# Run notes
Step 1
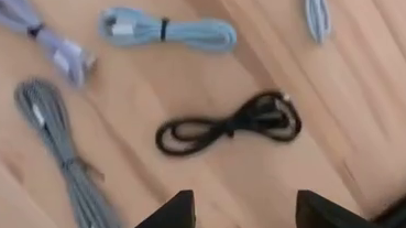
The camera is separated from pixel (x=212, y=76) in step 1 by 31.4 cm.
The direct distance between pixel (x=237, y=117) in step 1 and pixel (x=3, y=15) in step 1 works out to 20.2 cm.
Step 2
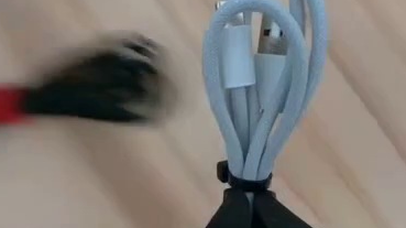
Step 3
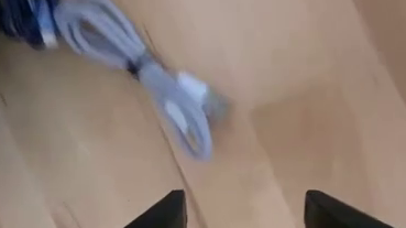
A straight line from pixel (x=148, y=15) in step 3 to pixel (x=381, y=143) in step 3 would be 13.4 cm long.
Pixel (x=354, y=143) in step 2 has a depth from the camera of 18.5 cm.
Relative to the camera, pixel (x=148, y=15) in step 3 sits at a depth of 19.1 cm.
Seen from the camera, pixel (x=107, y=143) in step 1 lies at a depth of 31.0 cm.
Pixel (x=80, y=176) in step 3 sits 21.3 cm from the camera.
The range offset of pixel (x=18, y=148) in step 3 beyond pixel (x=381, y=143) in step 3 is 5.2 cm.
